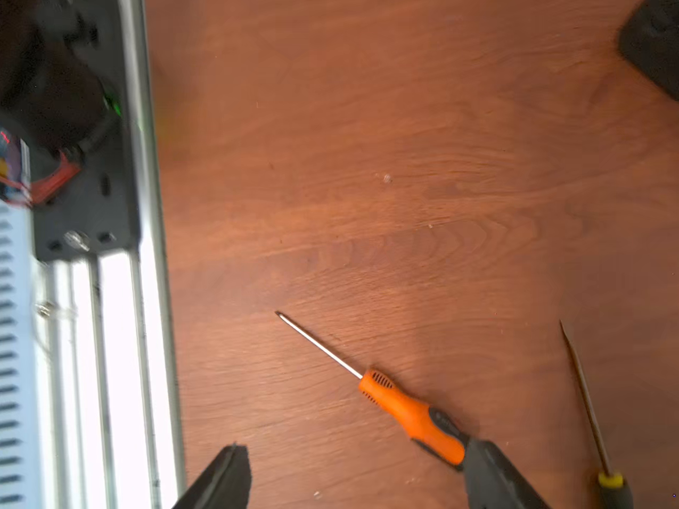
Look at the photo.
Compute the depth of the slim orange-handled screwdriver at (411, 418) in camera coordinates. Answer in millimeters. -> 222
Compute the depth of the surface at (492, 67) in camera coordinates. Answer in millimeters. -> 271
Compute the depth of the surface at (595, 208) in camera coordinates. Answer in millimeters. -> 253
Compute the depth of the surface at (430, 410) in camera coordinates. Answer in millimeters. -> 223
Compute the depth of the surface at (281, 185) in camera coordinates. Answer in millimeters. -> 272
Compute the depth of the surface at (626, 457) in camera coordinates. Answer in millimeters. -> 230
